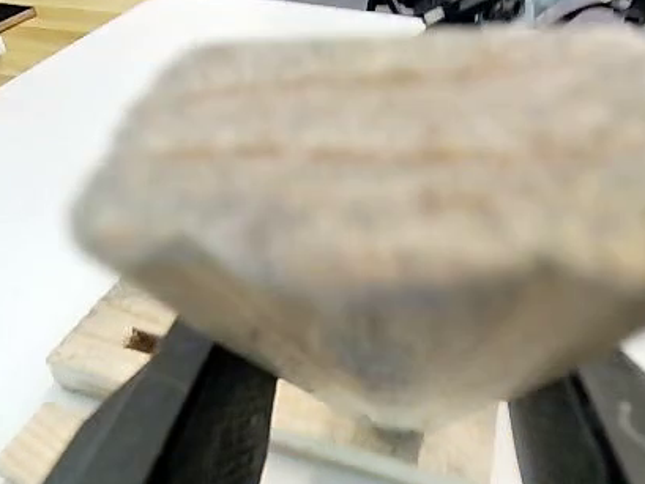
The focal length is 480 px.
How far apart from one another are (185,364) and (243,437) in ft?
0.06

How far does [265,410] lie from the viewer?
3.42 inches

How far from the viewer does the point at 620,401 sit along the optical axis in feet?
0.19

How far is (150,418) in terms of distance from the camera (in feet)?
0.20

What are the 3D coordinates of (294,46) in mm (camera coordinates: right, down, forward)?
(-4, -26, 64)

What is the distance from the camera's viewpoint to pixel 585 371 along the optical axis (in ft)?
0.20

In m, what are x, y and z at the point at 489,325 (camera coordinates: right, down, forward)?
(0.018, 0.009, 0.050)

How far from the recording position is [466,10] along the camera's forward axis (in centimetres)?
35.8

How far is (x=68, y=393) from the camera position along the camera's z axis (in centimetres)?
27.5

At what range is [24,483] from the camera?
0.23 m

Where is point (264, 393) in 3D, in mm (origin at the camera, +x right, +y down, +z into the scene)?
(-10, 26, 84)

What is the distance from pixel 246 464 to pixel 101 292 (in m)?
0.28

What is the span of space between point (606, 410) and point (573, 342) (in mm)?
12

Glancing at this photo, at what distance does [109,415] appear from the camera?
6.3 cm

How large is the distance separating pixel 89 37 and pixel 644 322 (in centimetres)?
66.1

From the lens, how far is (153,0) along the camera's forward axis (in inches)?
26.61
